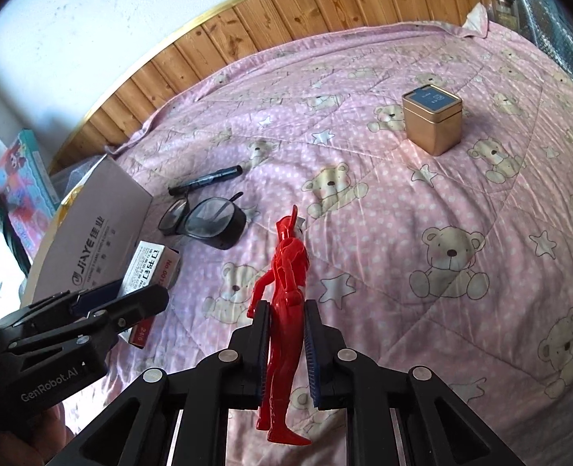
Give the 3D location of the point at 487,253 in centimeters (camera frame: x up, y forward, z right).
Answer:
(-1.2, 13.3, 14.4)

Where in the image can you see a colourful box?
(22, 182)

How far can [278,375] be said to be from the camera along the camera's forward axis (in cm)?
10.4

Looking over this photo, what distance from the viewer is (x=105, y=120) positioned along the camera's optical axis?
0.627 metres

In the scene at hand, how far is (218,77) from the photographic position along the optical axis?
21.27 inches

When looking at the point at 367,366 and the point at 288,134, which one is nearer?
the point at 367,366

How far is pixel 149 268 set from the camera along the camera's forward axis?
0.464ft

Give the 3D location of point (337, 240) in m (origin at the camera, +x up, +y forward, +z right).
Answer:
(-0.006, 0.193, 0.040)

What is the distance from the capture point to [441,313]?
13.0 cm

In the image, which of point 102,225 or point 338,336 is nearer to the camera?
point 338,336

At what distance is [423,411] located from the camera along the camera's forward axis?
4.7cm

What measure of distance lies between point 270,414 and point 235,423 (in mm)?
70

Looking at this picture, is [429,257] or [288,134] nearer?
[429,257]

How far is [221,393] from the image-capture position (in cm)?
6.1

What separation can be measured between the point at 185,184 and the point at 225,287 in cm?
19.1

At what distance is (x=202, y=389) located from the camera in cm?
5.8

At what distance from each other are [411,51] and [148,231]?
58.1cm

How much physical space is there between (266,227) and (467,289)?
178 millimetres
